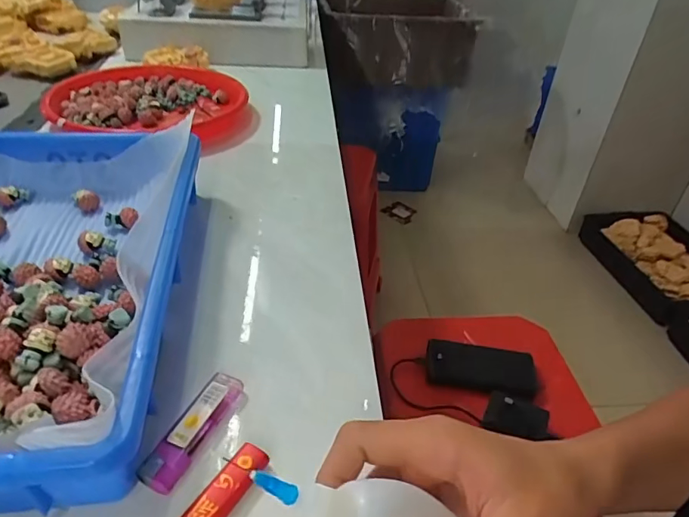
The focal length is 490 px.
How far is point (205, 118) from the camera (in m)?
0.68
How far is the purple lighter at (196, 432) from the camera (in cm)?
29.5
